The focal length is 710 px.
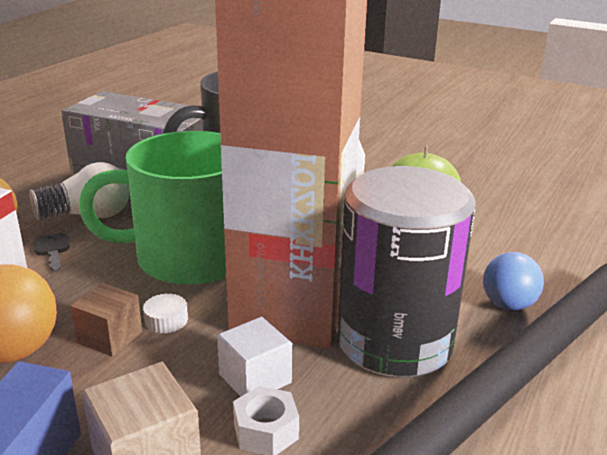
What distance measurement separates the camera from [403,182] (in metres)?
0.412

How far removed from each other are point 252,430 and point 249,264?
106 millimetres

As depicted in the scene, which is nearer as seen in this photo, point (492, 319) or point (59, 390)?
point (59, 390)

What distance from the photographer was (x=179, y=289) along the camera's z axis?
50.7 cm

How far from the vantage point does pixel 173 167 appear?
0.556 metres

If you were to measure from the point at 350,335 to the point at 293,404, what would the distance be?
65mm

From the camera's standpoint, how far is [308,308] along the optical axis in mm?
439

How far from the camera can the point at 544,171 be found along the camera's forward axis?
0.698 m

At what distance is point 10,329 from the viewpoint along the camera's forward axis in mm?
405

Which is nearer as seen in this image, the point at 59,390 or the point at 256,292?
the point at 59,390

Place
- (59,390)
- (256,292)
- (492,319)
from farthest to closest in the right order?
(492,319)
(256,292)
(59,390)

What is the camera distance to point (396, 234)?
377 millimetres

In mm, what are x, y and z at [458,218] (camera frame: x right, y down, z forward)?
(83, -5, 381)

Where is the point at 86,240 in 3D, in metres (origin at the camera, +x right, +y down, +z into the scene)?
(-0.173, 0.010, 0.565)

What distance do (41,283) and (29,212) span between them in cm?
19.8

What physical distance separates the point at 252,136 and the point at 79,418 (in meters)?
0.184

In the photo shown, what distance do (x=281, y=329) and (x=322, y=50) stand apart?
18.2 centimetres

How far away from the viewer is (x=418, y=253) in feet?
1.251

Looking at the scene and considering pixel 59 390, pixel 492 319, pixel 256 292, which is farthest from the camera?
pixel 492 319

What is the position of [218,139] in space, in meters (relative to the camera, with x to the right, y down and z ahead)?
(-0.066, -0.068, 0.545)

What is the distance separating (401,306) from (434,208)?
5.9cm

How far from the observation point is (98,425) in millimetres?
336
